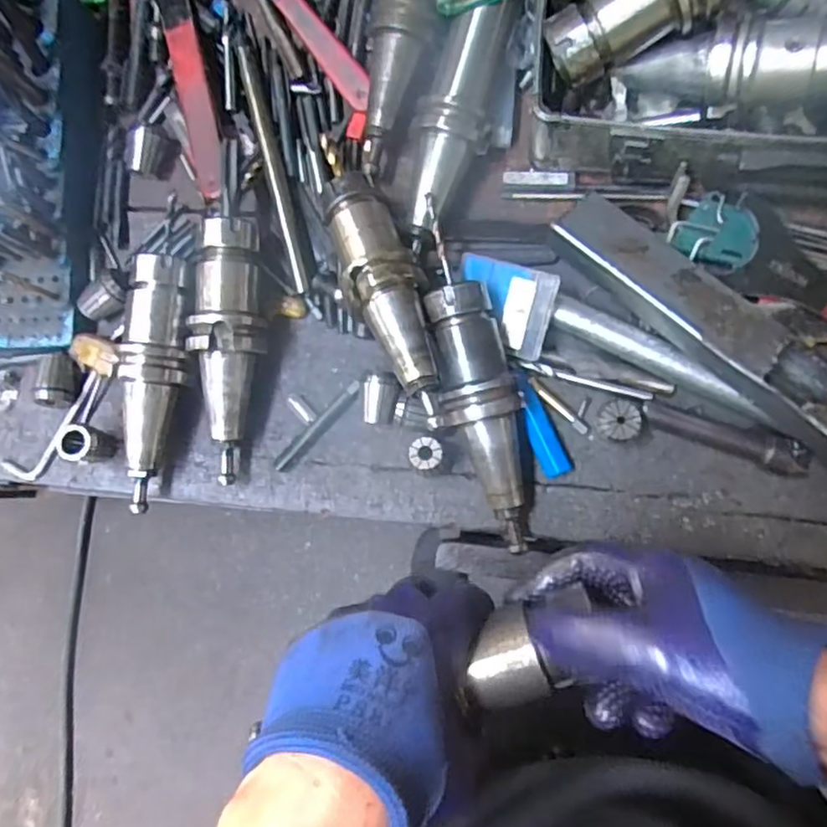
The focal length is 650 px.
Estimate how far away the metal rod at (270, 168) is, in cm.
52.9
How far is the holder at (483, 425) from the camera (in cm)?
47.6
